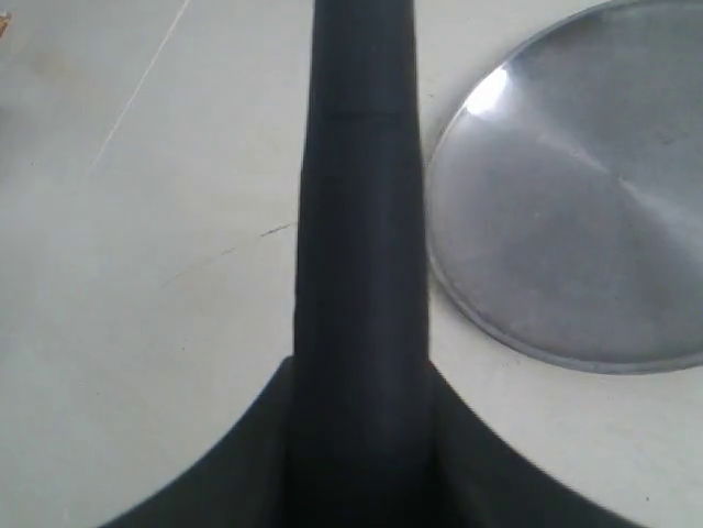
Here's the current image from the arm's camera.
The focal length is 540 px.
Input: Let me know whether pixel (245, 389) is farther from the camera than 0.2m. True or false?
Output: true
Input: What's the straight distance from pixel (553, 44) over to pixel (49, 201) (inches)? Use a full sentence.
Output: The 3D distance between pixel (553, 44) and pixel (49, 201) comes to 24.1in.
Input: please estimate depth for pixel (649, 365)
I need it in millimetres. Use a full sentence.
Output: Pixel (649, 365) sits 235mm from the camera.
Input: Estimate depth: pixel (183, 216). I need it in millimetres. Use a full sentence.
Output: Pixel (183, 216) appears at a camera distance of 493mm.
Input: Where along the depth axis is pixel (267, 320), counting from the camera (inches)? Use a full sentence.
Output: Looking through the camera, pixel (267, 320) is about 14.9in away.
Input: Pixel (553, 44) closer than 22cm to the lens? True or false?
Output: false
